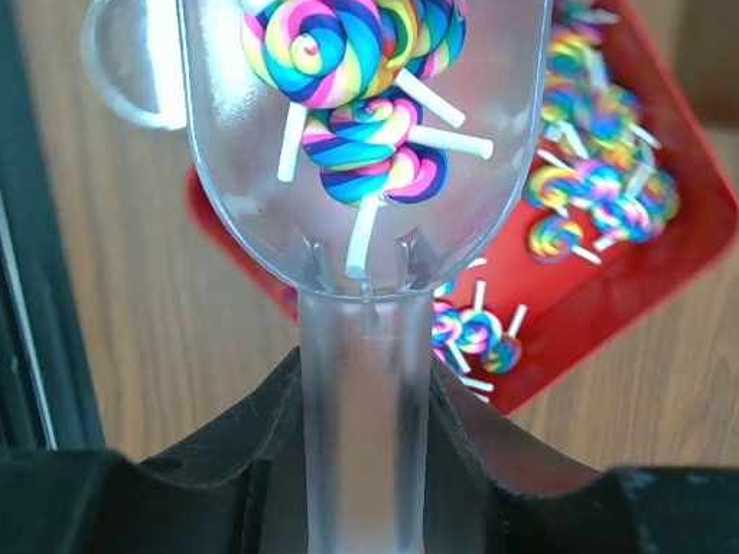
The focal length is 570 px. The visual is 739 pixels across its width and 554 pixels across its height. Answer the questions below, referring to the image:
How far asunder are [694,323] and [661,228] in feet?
0.26

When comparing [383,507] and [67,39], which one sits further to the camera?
[67,39]

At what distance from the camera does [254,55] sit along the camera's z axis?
3.56 inches

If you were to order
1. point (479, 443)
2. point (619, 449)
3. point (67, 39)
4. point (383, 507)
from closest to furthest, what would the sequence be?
point (479, 443) < point (383, 507) < point (67, 39) < point (619, 449)

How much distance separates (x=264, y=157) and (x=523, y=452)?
63mm

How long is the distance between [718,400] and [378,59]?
0.36 m

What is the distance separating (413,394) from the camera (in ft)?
0.36

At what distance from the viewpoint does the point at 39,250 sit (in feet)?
0.95

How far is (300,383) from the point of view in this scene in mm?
115

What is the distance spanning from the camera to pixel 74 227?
0.926ft

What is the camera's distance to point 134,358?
310 mm

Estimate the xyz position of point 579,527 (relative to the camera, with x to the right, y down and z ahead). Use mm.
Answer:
(16, 19, 42)

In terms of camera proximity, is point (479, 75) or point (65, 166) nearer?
point (479, 75)

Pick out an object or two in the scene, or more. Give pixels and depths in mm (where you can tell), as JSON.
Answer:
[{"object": "red tray", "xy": [699, 231], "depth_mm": 271}, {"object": "clear scoop", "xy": [360, 341]}]

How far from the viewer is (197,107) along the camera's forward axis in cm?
9.5

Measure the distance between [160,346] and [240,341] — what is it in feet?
0.14

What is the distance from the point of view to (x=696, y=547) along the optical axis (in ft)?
0.10

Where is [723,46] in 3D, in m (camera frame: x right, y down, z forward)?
(0.156, -0.102, 0.250)
